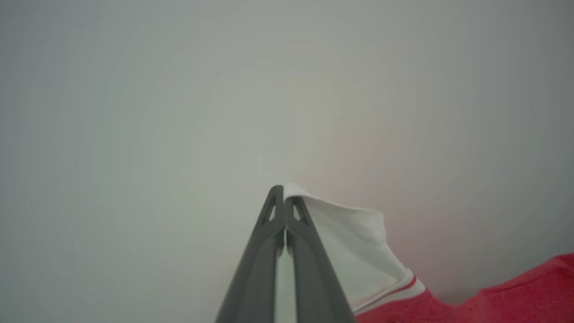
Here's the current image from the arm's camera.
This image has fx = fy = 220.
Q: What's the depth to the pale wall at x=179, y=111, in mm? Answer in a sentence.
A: From the lens, the pale wall at x=179, y=111 is about 232 millimeters away.
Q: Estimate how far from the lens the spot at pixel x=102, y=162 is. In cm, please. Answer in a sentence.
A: The z-distance from the camera to the spot at pixel x=102, y=162 is 22.6 centimeters.
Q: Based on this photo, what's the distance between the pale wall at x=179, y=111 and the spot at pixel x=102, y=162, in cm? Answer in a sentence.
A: The estimated distance from the spot at pixel x=102, y=162 to the pale wall at x=179, y=111 is 9.7 centimeters.
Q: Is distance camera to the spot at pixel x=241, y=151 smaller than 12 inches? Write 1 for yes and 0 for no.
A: 1
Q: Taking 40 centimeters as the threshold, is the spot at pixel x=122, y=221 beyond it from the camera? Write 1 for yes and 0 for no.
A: 0
